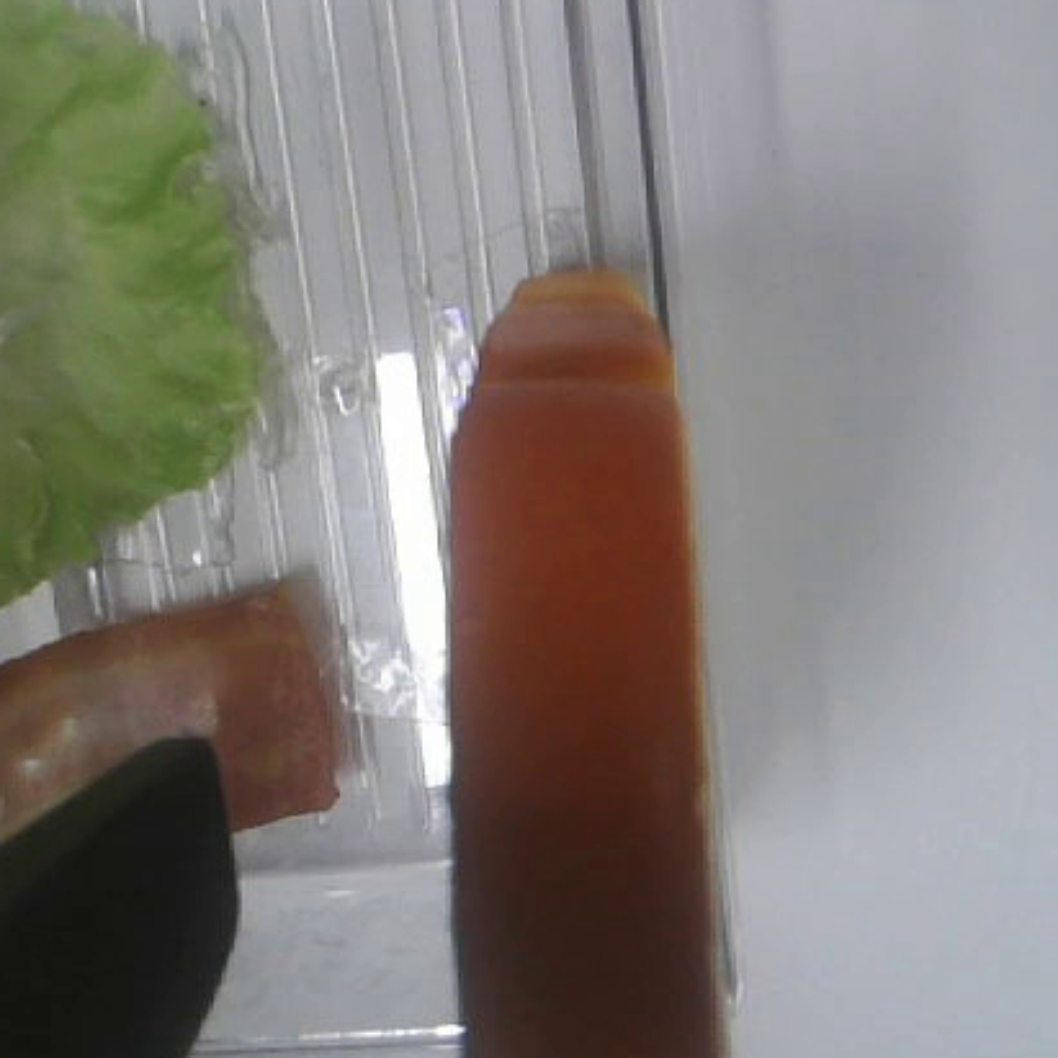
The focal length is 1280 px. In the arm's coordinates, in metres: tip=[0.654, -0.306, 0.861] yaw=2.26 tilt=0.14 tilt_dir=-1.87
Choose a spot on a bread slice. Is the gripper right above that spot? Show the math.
Bread slice: pixel (570, 755)
Going straight down, the gripper lands at: (713, 809)
Error right in the picture ≈ -0.009 m
Error up in the picture ≈ 0.017 m
Picture right, in the arm's axes = (cos(yaw), sin(yaw)) = (cos(2.26), sin(2.26)) = (-0.636, 0.772)
Picture up, in the arm's axes = (-sin(yaw), cos(yaw)) = (-0.772, -0.636)
Move = error right × picture right + error up × picture up = -0.009 × (-0.636, 0.772) + 0.017 × (-0.772, -0.636) = (-0.007, -0.018) m
Goal = tip + move = (0.654, -0.306) + (-0.007, -0.018) = (0.647, -0.324) m
Length of the move = √((-0.007)² + (-0.018)²) = 0.019 m
Lined up (within 0.02 m)? 0.019 < 0.02, so yes
